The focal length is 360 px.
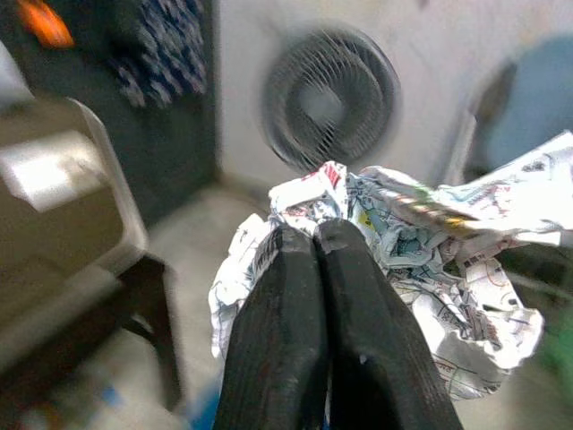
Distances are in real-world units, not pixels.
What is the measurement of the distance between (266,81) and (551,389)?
3.230ft

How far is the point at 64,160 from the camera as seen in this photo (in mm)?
395

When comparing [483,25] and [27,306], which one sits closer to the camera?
[27,306]

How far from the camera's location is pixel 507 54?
1040 millimetres

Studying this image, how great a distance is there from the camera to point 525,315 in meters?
0.098

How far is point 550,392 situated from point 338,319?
1123 mm

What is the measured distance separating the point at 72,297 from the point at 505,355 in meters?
0.460

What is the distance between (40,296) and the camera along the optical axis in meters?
0.391

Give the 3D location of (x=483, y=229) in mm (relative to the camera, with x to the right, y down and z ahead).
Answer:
(53, 5, 97)

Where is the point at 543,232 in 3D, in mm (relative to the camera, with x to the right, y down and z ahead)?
(66, 5, 93)

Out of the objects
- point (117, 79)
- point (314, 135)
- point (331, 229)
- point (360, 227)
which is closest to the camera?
point (331, 229)

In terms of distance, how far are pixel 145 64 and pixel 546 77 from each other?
3.483 feet

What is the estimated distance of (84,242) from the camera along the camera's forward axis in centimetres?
42.6

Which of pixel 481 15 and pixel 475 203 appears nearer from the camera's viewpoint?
pixel 475 203

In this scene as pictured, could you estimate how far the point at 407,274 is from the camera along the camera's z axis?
0.364 feet

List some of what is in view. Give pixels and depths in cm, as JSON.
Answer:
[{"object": "crumpled printed newspaper", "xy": [421, 242], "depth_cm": 11.0}]

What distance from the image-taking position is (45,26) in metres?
0.763

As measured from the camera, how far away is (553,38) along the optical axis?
0.982 m
